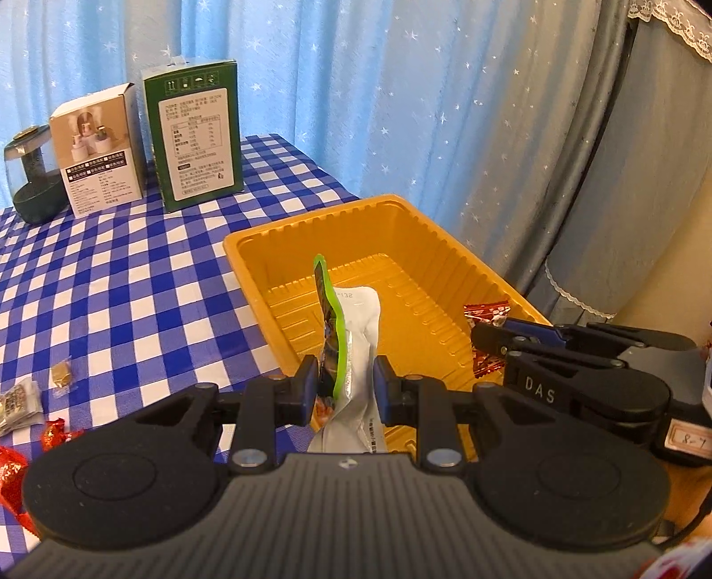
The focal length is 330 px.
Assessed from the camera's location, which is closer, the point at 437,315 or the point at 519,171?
the point at 437,315

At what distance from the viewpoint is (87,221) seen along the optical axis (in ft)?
1.32

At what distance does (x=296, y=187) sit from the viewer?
19.66 inches

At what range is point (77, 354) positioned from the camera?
25.0 cm

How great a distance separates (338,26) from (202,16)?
0.31 metres

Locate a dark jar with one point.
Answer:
[31, 177]

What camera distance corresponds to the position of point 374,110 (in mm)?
747

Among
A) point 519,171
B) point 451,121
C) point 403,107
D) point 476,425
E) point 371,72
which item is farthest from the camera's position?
point 519,171

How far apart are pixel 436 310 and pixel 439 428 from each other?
0.28 m

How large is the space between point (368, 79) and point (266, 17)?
0.29 meters

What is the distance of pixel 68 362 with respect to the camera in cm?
24.1

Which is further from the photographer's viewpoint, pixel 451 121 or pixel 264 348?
pixel 451 121

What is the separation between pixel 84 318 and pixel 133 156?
270 millimetres

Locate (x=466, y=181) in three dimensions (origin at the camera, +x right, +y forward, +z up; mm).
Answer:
(396, 1019, 334)

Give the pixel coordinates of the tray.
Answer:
[249, 263]

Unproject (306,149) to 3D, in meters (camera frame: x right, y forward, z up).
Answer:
(-0.106, 0.830, 0.351)

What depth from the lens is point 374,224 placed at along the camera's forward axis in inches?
14.96

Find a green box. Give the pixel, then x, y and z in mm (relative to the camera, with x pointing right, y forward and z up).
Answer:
(195, 138), at (-203, 385, 193)

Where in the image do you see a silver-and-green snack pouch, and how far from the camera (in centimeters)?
[356,329], 15.5 centimeters

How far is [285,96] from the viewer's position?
25.75 inches

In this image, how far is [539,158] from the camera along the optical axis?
88.6 cm

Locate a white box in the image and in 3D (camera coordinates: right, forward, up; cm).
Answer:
(100,151), at (-37.4, 37.4, 19.8)

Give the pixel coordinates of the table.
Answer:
(133,276)
